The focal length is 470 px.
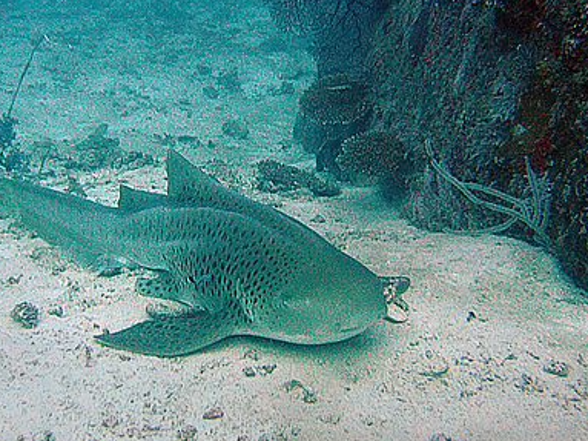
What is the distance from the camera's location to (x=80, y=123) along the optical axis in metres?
11.5

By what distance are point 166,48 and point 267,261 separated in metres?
17.0

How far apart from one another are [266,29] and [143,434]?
1922 cm

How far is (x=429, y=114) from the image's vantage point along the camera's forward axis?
5.60m

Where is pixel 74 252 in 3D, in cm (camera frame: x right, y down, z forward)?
(-242, 36, 491)

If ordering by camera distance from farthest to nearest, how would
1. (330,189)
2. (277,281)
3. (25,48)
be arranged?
(25,48) → (330,189) → (277,281)

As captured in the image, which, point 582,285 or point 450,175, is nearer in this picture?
point 582,285

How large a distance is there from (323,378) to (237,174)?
547 cm

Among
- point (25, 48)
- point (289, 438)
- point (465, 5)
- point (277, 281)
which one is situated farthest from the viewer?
point (25, 48)

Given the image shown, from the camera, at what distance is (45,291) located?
14.3ft

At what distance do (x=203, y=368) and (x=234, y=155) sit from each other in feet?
23.9

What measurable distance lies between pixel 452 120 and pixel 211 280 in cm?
296

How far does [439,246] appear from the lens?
474 cm

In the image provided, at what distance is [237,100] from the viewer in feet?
46.8

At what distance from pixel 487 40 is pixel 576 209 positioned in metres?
1.77

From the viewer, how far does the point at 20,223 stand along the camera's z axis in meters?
5.49

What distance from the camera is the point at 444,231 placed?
511cm

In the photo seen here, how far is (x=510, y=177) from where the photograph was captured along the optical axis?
14.2 feet

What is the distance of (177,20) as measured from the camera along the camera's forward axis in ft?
68.8

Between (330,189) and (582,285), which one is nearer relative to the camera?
(582,285)

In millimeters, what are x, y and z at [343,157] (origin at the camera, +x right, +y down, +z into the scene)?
(642, -884, 6584)

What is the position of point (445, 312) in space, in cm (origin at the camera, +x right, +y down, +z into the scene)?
(110, 67, 376)

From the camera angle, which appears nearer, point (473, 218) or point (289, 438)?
point (289, 438)
